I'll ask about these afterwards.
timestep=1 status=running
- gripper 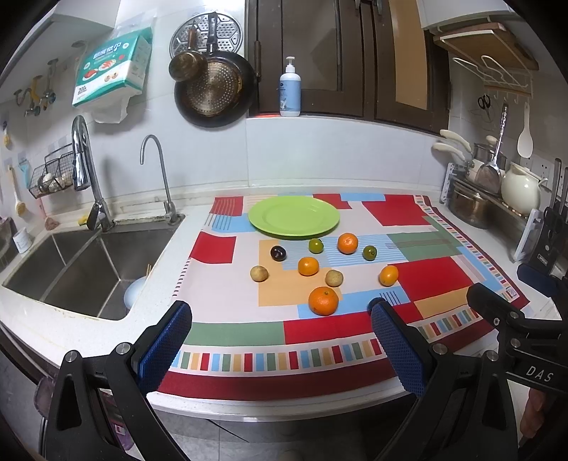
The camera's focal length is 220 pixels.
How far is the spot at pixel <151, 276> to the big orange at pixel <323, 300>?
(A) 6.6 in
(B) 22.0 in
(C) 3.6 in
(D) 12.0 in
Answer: (D)
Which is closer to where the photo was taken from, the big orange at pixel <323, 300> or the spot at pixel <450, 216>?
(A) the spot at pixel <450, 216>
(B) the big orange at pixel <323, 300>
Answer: (B)
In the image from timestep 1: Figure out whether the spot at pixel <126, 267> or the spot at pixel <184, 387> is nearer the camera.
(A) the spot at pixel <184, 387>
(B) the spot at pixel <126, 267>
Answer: (A)
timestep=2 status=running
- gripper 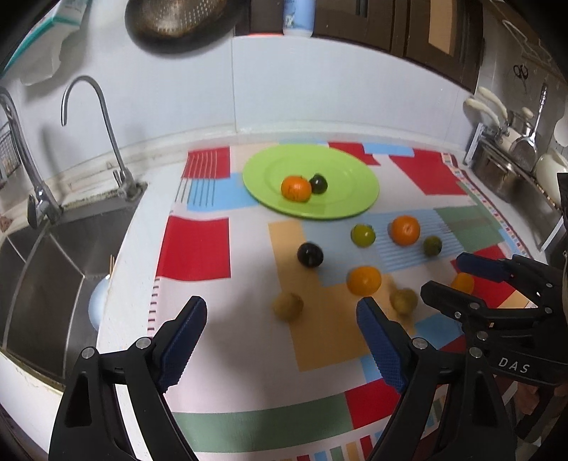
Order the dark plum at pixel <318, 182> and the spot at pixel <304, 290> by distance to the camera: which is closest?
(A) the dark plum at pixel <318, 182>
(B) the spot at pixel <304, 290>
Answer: (B)
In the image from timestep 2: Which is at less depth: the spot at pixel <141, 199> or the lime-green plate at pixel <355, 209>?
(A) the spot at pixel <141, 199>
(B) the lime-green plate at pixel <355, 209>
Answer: (B)
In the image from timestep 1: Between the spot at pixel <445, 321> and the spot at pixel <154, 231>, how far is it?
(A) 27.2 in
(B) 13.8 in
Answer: (A)
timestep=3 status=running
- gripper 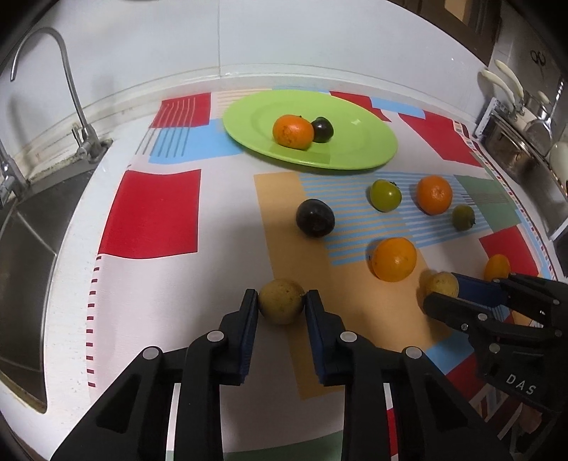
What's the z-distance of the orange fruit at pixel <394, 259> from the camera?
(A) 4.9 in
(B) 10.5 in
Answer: (A)
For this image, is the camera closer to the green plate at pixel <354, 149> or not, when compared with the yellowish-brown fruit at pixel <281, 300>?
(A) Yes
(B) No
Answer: (B)
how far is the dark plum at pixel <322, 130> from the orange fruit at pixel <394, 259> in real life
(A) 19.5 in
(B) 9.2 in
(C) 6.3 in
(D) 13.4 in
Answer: (C)
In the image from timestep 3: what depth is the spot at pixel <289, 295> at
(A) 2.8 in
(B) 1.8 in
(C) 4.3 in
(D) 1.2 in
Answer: (C)
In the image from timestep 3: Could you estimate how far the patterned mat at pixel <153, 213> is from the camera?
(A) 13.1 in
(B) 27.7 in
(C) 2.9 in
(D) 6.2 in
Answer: (D)
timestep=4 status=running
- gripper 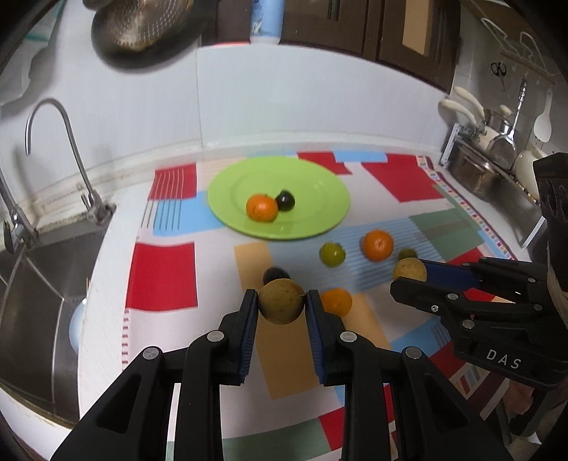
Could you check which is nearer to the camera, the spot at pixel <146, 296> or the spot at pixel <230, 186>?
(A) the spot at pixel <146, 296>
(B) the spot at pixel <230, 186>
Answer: (A)
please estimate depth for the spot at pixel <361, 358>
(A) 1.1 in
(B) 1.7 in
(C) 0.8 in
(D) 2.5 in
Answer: (D)
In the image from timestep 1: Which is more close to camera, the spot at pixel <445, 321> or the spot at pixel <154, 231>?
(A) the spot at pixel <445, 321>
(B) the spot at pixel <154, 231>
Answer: (A)
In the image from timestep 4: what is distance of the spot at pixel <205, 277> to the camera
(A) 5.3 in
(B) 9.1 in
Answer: (B)
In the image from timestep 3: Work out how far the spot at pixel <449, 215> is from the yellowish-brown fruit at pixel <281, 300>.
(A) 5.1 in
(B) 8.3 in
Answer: (B)
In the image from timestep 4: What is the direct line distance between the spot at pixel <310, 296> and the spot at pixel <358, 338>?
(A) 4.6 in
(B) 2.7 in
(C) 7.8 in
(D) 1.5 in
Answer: (D)
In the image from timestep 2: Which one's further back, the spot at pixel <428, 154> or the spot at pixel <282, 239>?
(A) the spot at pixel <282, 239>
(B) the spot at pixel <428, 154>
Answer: (B)
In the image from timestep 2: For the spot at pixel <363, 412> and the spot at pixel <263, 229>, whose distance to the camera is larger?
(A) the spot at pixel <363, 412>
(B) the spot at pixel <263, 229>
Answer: (B)
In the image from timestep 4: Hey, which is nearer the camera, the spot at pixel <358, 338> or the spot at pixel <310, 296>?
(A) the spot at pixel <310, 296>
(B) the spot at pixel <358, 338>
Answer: (B)
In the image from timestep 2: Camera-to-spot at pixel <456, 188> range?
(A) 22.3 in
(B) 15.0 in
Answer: (B)
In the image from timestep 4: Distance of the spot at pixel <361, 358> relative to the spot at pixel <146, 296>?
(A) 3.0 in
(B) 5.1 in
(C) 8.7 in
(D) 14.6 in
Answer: (C)
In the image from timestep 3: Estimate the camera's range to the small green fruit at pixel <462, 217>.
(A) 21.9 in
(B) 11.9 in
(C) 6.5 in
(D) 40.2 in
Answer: (C)
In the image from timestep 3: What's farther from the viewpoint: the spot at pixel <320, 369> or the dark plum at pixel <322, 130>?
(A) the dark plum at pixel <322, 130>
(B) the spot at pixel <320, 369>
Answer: (A)
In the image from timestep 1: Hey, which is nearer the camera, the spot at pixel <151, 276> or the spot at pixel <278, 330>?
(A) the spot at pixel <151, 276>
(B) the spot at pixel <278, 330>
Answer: (B)
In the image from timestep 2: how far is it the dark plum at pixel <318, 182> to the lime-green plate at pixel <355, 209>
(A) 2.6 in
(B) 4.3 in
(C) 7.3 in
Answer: (A)
